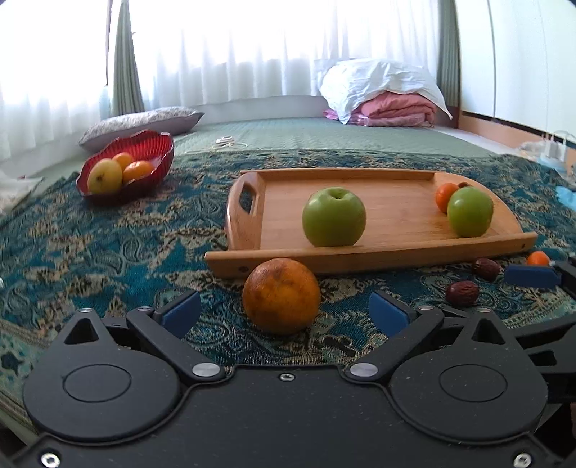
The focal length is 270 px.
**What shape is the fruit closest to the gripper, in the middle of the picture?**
Round, like a ball

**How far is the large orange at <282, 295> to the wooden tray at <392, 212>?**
222 mm

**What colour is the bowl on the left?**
The bowl is red.

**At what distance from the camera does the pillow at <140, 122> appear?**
1128 mm

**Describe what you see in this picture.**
A black gripper reaches toward an orange fruit on a dark patterned cloth, with a wooden tray, more fruit and a bowl behind it, and bedding and curtained windows in the background.

